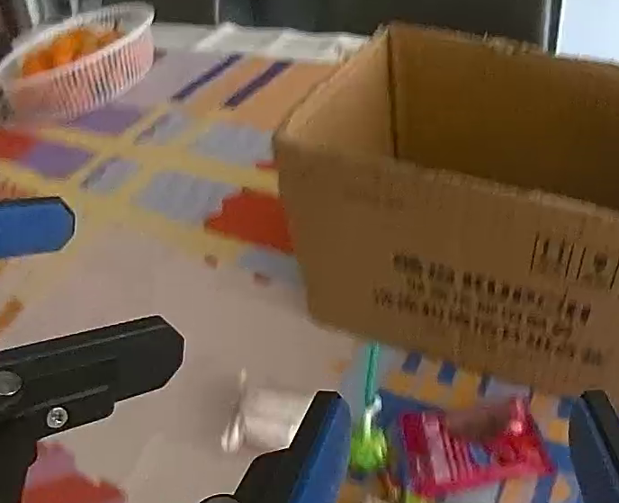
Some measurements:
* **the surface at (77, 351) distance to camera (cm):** 11
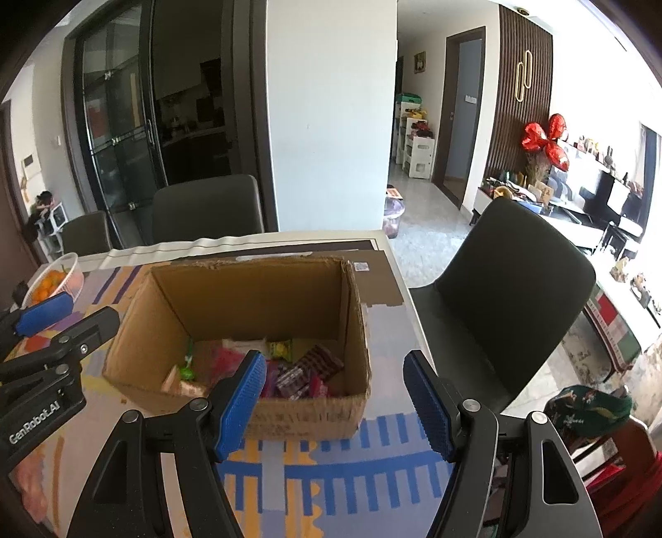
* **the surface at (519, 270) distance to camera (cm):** 48
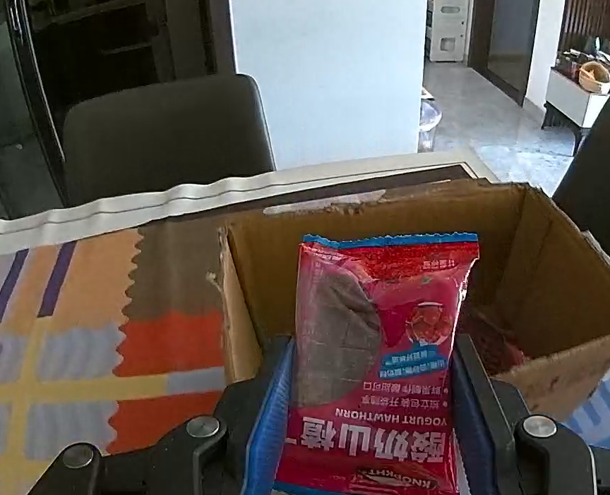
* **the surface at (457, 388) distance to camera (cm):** 10
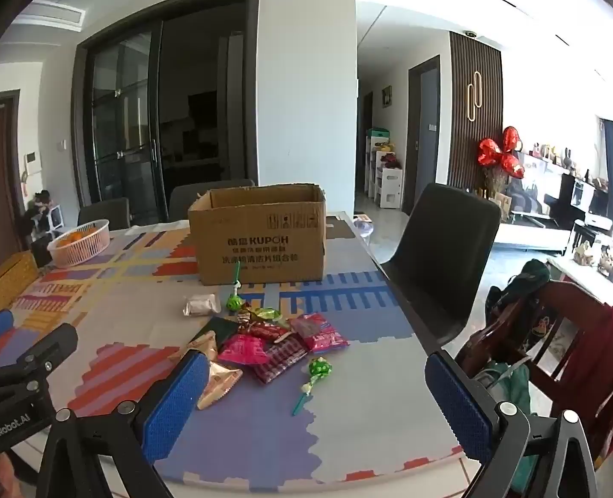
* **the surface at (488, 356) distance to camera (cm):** 42
